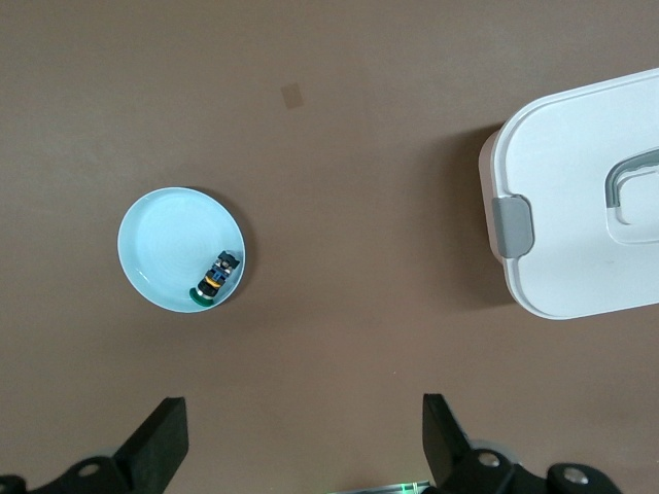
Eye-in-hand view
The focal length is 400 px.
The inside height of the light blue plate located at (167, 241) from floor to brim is 0.6 inches.
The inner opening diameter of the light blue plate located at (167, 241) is 6.9 inches.
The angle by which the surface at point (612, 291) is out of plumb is 87 deg.
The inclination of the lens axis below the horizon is 77 deg.
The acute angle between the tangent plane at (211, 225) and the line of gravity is 87 deg.
